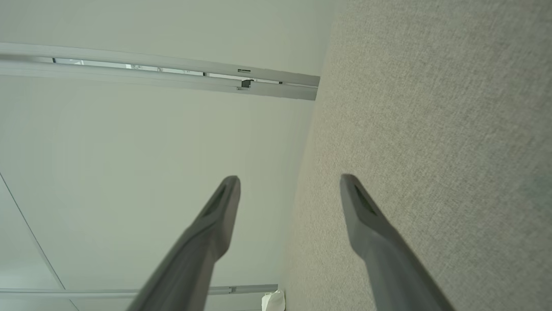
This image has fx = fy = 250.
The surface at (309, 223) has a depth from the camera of 15 in.
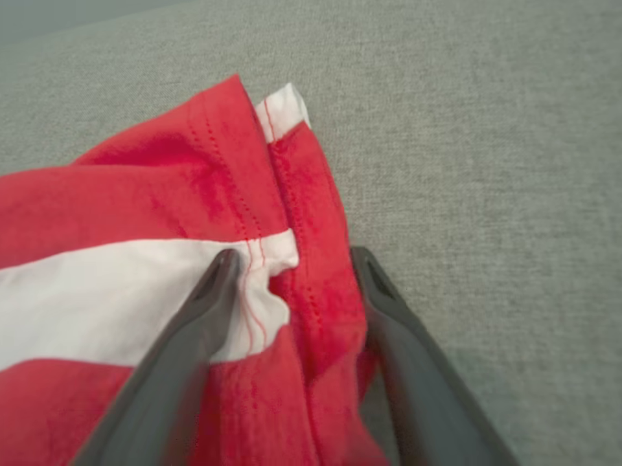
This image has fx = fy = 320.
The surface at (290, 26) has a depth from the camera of 6 in.
